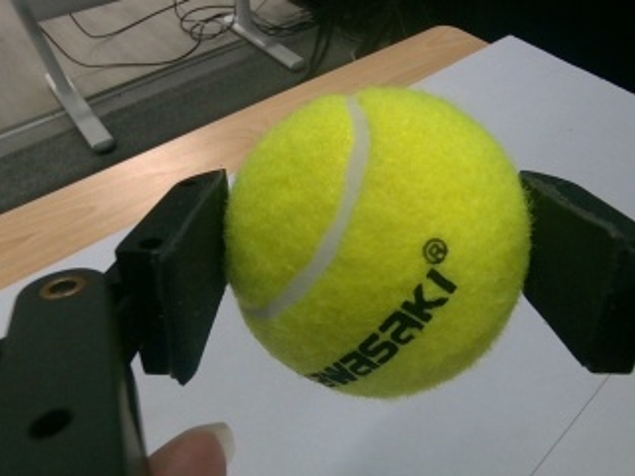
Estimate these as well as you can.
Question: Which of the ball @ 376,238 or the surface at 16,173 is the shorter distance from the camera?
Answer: ball @ 376,238

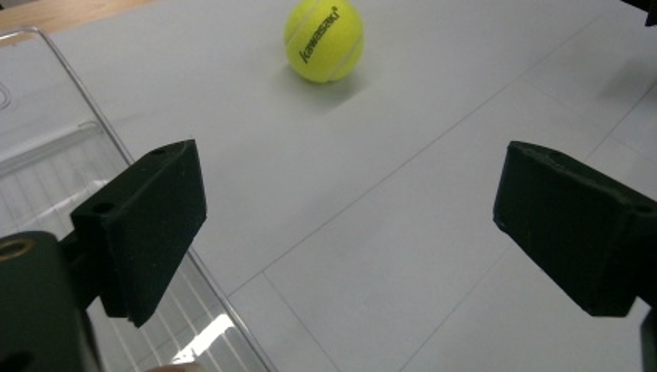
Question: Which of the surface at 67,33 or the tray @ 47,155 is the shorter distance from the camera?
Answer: tray @ 47,155

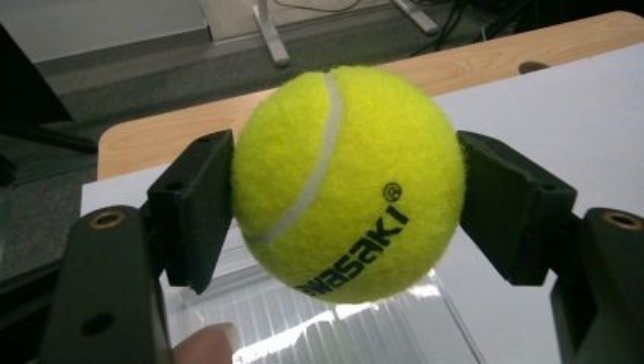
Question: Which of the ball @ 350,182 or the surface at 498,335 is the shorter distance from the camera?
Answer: ball @ 350,182

